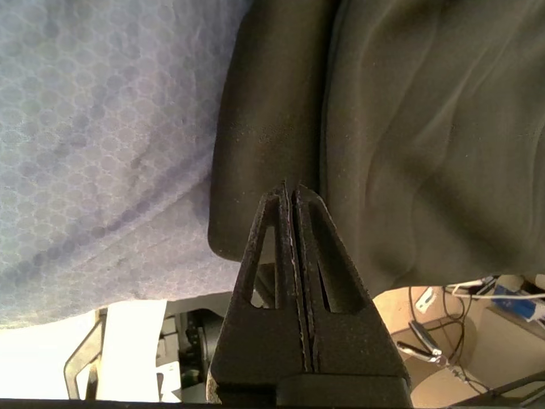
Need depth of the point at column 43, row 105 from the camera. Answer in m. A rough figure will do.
~0.15 m.
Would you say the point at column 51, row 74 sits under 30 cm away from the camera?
Yes.
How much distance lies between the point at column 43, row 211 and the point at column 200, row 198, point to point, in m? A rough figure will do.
~0.07 m.
